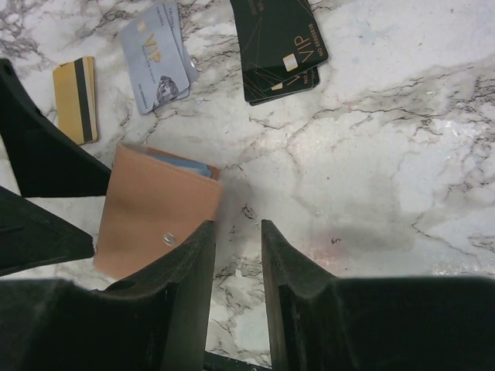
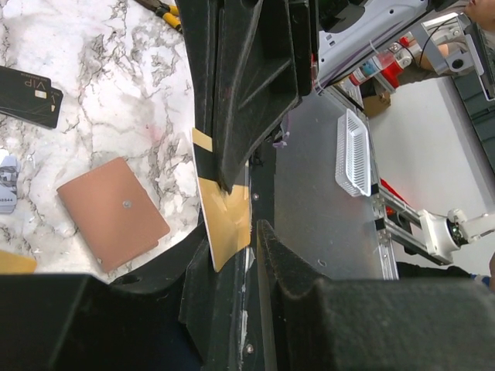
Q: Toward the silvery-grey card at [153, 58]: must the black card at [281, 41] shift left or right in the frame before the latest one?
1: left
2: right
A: 1
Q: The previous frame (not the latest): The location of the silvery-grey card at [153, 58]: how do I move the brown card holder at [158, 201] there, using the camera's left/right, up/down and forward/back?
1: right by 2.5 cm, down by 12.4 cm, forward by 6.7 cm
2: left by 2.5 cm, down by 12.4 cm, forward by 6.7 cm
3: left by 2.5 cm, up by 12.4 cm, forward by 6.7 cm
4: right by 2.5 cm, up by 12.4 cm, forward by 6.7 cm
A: 3
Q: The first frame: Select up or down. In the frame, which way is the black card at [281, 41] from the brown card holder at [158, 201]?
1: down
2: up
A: 2
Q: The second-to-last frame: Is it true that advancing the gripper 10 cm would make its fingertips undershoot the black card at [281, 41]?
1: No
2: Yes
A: 2
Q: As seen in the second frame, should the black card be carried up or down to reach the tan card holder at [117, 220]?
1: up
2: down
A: 2
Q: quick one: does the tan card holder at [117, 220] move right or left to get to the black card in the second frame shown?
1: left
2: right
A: 1
